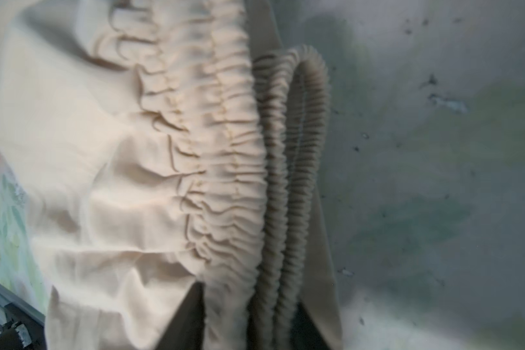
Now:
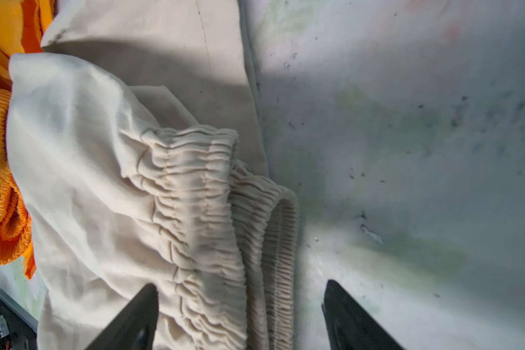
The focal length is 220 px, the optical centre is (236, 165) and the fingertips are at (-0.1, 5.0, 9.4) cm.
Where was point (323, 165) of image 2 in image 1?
[364, 31]
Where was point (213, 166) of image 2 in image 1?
out of view
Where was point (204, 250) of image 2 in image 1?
[210, 124]
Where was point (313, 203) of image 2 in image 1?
[356, 88]
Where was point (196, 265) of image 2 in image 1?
[201, 159]
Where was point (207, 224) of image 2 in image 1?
[214, 77]
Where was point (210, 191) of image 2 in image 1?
[218, 20]
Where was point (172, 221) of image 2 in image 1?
[165, 93]
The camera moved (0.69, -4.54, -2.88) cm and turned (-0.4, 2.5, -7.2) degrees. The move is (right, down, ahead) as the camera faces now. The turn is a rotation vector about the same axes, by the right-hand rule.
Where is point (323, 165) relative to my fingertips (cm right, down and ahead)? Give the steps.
Same point in image 1: (364, 31)
Lens distortion: small
With the camera's turn undone = (364, 31) rotated by (0.4, -2.5, 7.2) degrees = (367, 49)
Parallax in y = 49 - 165 = -116 px
Pixels from centre = 49 - 165 = -116 px
Depth = (focal length · move down - pixels from centre · move ahead) / parallax = (220 · (-4.54) - (-116) · (-2.88)) / (-116) = (-998.8 - 334.08) / (-116) = -1332.88 / (-116) = 11.5 cm
Right of the camera = (x - centre x) · depth / focal length = (323 - 236) · 11.5 / 220 = 4.5 cm
Down from the camera = (y - centre y) · depth / focal length = (165 - 165) · 11.5 / 220 = 0.0 cm
Offset = (right, down, depth) - fingertips = (4.5, 0.0, 11.5) - (-0.1, 5.0, 9.4) = (4.6, -5.0, 2.1) cm
Between the fingers? no
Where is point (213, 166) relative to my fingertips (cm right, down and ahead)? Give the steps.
Same point in image 1: out of view, so can't triangulate
Estimated depth ≈ 8.8 cm
Right of the camera = (x - centre x) · depth / focal length = (213 - 236) · 8.8 / 220 = -0.9 cm
Down from the camera = (y - centre y) · depth / focal length = (166 - 165) · 8.8 / 220 = 0.0 cm
Offset = (right, down, depth) - fingertips = (-0.9, 0.0, 8.8) - (-0.1, 5.0, 9.4) = (-0.8, -5.0, -0.6) cm
Between the fingers? no
